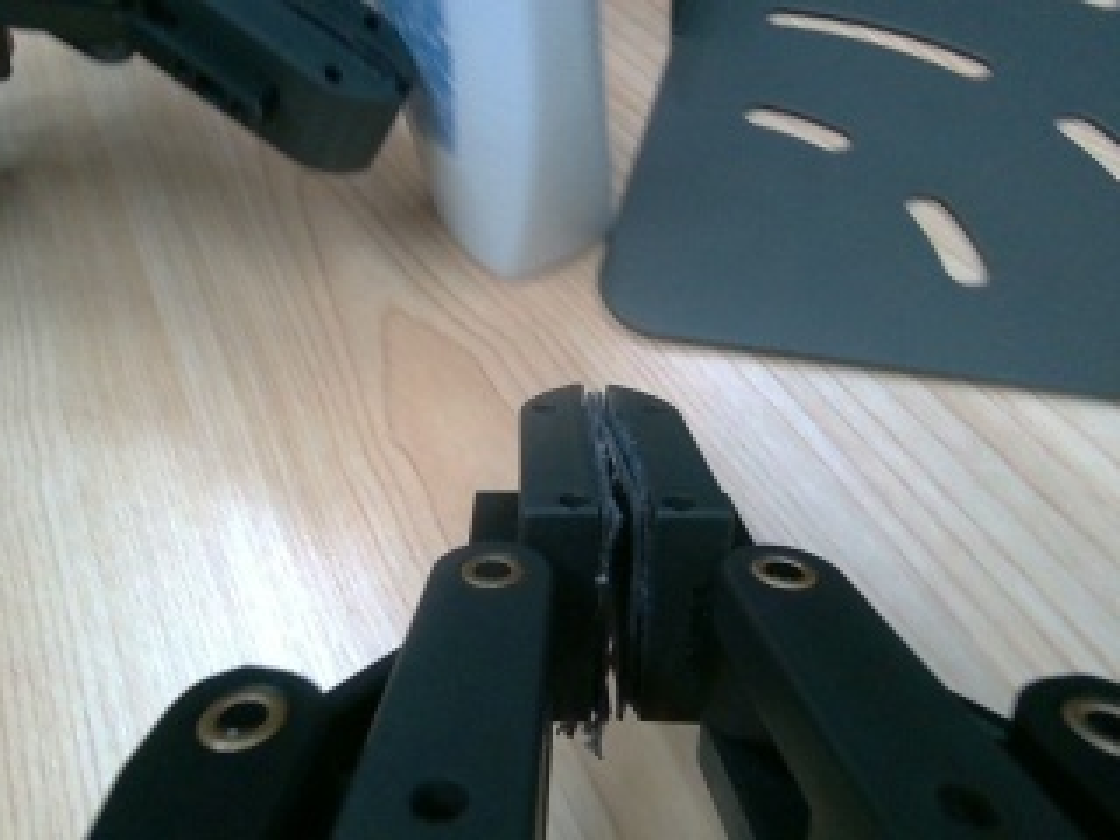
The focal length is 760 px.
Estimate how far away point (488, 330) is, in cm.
15.9
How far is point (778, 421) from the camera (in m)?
0.137
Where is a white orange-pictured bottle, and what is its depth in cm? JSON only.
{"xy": [505, 113], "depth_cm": 13.6}
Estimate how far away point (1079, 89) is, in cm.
16.7
